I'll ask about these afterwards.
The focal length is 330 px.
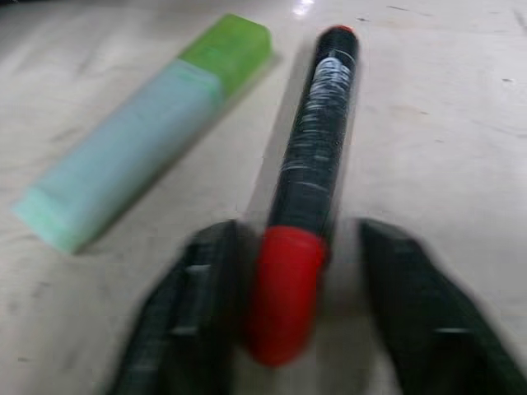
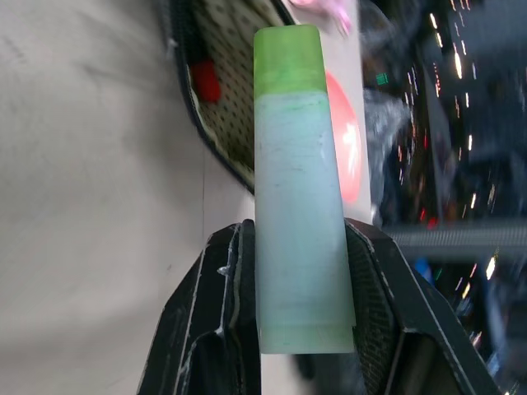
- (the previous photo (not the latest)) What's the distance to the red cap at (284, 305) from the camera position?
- 0.078 meters
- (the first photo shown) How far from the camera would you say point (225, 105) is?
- 0.131 meters
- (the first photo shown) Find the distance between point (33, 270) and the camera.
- 0.099 meters
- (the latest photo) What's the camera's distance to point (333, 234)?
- 0.084 meters
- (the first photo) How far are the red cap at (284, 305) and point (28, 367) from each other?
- 0.071 meters
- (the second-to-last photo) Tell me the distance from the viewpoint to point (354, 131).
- 0.121 meters
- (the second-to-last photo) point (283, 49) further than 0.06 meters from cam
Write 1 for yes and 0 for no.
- 1
